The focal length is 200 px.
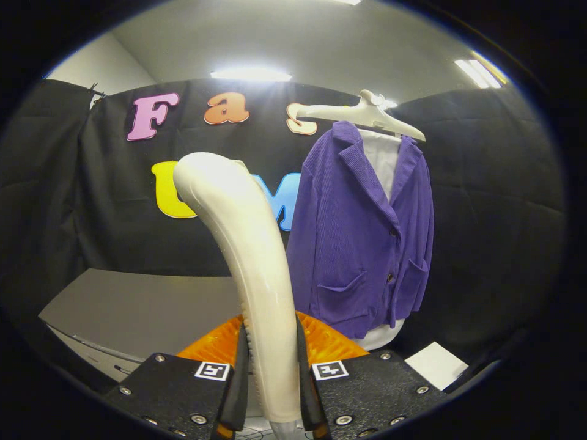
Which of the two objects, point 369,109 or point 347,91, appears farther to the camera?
point 347,91

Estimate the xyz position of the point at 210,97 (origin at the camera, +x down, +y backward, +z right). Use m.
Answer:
(-0.686, -0.729, -0.372)

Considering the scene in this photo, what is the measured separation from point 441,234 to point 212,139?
1.07 meters

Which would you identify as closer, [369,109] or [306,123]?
[369,109]

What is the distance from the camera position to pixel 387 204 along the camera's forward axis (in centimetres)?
38.8

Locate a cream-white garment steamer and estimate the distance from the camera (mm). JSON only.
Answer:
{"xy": [249, 244], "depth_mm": 105}

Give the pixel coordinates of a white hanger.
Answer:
(364,113)

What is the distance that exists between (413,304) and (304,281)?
382 mm

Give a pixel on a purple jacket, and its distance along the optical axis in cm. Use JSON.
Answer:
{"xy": [364, 238], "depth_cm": 40.3}

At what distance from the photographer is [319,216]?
0.38 metres

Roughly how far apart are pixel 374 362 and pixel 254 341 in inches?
2.66

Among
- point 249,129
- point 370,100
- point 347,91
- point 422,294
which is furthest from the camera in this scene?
point 347,91

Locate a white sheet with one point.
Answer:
(436,364)

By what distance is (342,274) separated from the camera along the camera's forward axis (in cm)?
40.3

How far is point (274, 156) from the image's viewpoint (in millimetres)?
857

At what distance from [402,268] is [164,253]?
863 mm

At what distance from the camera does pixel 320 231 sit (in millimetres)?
385

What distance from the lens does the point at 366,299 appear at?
42.3 cm

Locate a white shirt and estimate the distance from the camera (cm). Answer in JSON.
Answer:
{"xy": [383, 160], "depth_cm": 40.5}

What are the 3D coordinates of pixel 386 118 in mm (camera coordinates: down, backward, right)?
(-291, -401, 239)

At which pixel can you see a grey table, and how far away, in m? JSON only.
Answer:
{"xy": [143, 305], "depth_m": 0.371}

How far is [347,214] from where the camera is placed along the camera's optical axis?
0.39 m

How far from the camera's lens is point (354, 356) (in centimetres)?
7.3
